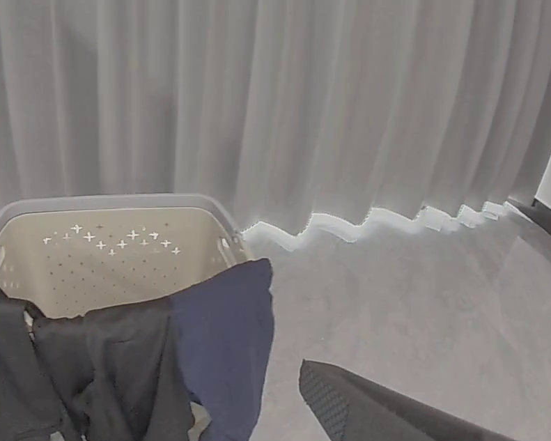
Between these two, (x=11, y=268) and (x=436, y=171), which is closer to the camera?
(x=11, y=268)

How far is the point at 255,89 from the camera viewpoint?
89.4 centimetres

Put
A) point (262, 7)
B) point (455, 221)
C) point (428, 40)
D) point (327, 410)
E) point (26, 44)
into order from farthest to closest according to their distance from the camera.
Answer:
point (455, 221) > point (428, 40) > point (262, 7) > point (26, 44) > point (327, 410)

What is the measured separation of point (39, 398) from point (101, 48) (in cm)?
69.5

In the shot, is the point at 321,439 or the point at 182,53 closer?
the point at 321,439

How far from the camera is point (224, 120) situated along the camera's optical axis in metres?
0.938

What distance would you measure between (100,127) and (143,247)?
1.155 feet

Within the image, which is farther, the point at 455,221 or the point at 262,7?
the point at 455,221

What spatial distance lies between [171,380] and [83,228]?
0.313m

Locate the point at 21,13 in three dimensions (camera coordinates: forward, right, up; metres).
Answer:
(0.586, -0.527, 0.469)

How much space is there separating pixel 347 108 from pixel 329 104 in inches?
4.88

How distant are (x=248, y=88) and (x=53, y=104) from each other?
50.4 cm

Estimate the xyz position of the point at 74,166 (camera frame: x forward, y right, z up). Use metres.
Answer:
(0.868, -0.531, 0.145)

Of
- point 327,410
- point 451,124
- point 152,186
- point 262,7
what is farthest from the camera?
point 451,124

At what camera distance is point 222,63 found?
86.3 centimetres

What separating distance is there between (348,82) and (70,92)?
75.4 centimetres

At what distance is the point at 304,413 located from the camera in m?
0.695

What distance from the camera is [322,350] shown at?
83.7 cm

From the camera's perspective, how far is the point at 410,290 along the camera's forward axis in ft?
3.552

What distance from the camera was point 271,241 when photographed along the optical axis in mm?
1167

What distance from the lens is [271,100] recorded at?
3.075 ft

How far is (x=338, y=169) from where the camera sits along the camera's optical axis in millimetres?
1188

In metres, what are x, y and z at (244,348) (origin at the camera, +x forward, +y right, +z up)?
(0.424, -0.030, -0.149)
